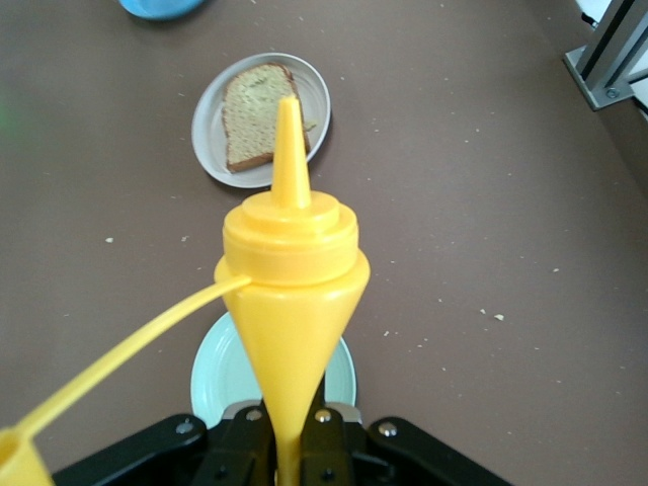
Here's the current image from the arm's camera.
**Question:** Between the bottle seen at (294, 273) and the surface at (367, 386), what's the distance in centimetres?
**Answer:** 37.2cm

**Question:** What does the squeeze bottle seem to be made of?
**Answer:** It seems to be made of plastic.

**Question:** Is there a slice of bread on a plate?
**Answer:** Yes, a slice of bread is on a plate.

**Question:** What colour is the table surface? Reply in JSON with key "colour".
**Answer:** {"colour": "brown"}

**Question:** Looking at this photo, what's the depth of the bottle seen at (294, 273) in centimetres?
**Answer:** 10.2cm

